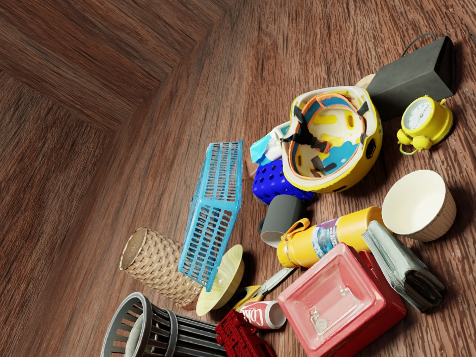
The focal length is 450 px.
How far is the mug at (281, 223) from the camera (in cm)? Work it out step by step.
Edge pixels: (292, 196), (268, 245)
Actual size across the line of sight ≈ 12.0 cm
Size in the image = √((292 - 268)² + (245 - 196)²) = 55 px
Depth = focal length · actual size / size in the image = 450 · 12.0 / 55 = 98.2 cm
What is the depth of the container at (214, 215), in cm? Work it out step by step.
Edge pixels: (239, 140), (197, 283)
Actual size across the line of sight ≈ 37.4 cm
Size in the image = √((239 - 197)² + (283 - 140)²) = 149 px
Depth = focal length · actual size / size in the image = 450 · 37.4 / 149 = 113.0 cm
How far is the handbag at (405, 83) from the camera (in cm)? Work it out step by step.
Edge pixels: (370, 98), (455, 59)
Actual size across the line of sight ≈ 19.6 cm
Size in the image = √((455 - 370)² + (98 - 59)²) = 94 px
Depth = focal length · actual size / size in the image = 450 · 19.6 / 94 = 93.8 cm
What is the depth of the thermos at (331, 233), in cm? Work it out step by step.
Edge pixels: (276, 250), (384, 223)
Actual size across the line of sight ≈ 20.8 cm
Size in the image = √((384 - 276)² + (250 - 223)²) = 111 px
Depth = focal length · actual size / size in the image = 450 · 20.8 / 111 = 84.3 cm
